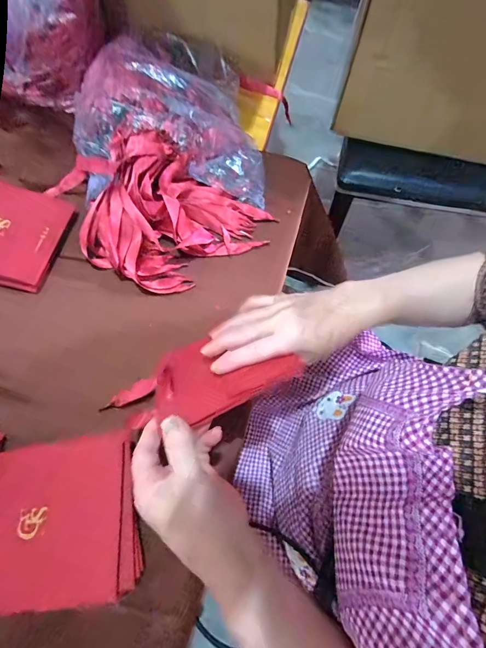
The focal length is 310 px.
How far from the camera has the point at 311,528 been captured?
33.9 centimetres

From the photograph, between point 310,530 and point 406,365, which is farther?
point 310,530

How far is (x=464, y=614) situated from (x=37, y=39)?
81.5 cm

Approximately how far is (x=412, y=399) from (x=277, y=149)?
1.23 m

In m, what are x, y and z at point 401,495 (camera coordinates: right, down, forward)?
(0.120, 0.129, 0.236)

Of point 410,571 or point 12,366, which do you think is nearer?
point 410,571

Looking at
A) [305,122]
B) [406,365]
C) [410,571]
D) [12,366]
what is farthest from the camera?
[305,122]

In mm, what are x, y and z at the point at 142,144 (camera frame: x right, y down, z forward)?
(-147, -261, 455)

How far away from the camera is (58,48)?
51.2 centimetres

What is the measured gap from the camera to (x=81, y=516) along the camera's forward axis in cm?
32.2

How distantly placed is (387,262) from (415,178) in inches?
17.90

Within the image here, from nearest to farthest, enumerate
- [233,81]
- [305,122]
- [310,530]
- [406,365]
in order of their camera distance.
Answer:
[406,365]
[310,530]
[233,81]
[305,122]

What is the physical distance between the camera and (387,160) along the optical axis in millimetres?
595

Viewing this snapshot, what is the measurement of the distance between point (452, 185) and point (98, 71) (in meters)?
0.64

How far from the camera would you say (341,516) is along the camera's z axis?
0.859 ft

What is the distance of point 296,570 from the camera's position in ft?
1.18

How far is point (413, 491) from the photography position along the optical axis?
9.08 inches

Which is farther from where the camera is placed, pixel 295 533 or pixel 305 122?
pixel 305 122

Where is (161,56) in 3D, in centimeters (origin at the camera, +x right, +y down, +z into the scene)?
(-14.3, -46.7, 54.7)

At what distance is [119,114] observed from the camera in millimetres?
478

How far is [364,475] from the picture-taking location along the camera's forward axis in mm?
268

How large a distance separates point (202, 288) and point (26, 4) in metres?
0.50

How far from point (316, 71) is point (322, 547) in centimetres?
175.3
